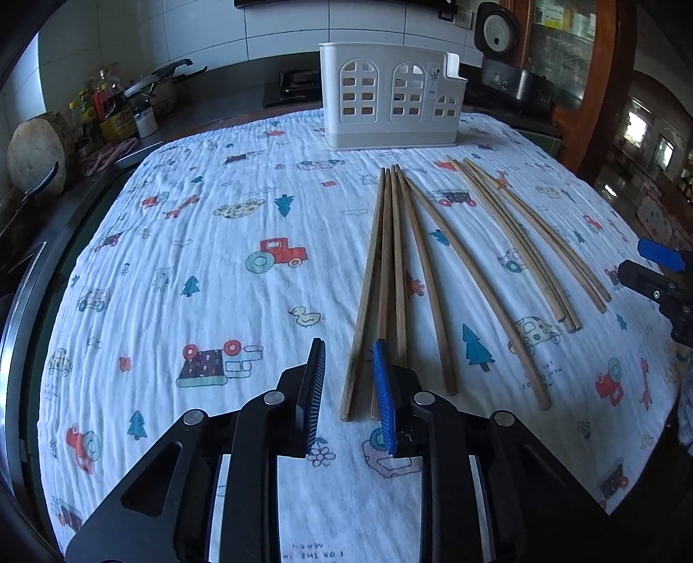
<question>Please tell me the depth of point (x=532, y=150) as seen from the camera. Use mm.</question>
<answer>Measured from the camera, point (x=532, y=150) is 386 millimeters away.</answer>
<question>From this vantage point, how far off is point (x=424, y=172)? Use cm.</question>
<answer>Seen from the camera, point (x=424, y=172) lies at a depth of 27.3 centimeters.</answer>
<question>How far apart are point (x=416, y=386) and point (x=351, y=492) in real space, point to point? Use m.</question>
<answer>The distance separating point (x=416, y=386) and point (x=351, y=492) is roughly 0.069 meters.</answer>
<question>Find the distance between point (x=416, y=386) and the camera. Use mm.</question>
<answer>Looking through the camera, point (x=416, y=386) is about 86 millimeters away.</answer>
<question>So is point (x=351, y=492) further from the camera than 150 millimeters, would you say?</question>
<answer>no</answer>
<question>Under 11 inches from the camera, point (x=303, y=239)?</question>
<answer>yes</answer>
